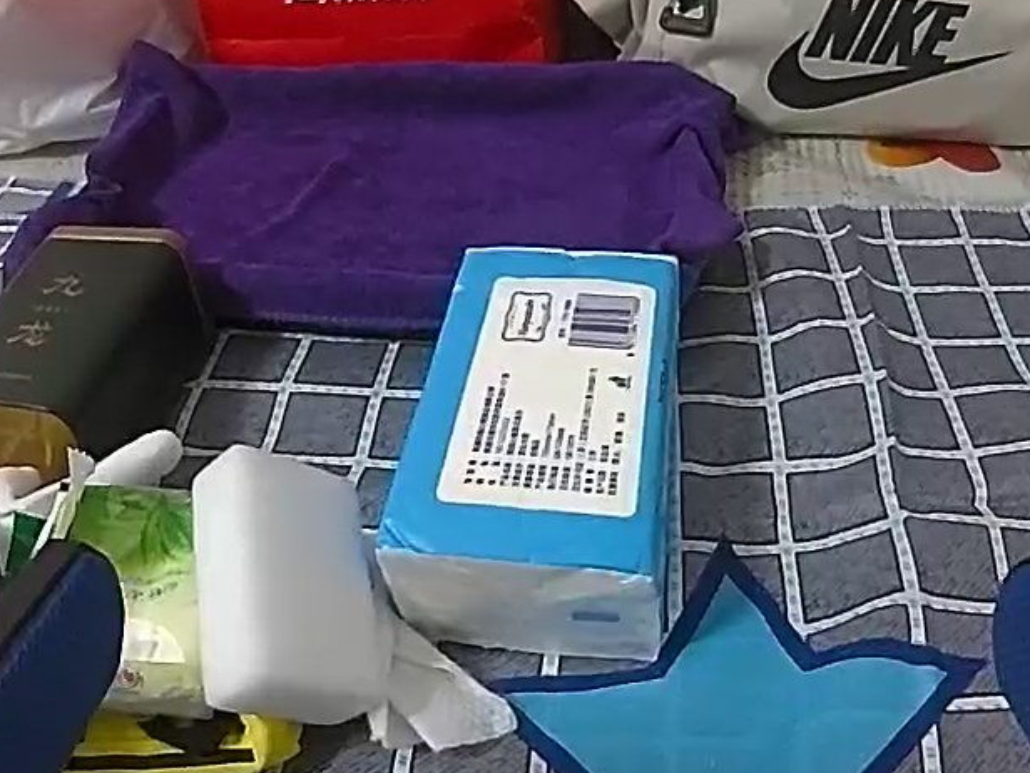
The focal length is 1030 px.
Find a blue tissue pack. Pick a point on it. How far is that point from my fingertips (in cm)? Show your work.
Where the fingertips would meet: at (568, 539), depth ~ 12.9 cm
Blue tissue pack: at (534, 489), depth ~ 32.5 cm
Forward = object depth - fingertip depth = 32.5 - 12.9 = 19.6 cm
Right of the fingertips ~ -0.9 cm
Down from the fingertips ~ 3.8 cm
Straight-line distance = sqrt(forward**2 + right**2 + down**2) = sqrt(19.6**2 + (-0.9)**2 + 3.8**2) = 20.0 cm
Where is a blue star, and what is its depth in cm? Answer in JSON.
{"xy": [738, 760], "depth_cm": 29.6}
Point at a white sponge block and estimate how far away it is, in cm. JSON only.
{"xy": [283, 556], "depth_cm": 29.6}
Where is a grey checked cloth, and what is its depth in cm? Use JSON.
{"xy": [915, 399], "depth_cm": 42.1}
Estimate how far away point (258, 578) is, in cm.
28.7
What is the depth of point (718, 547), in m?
0.371
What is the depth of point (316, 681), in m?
0.279
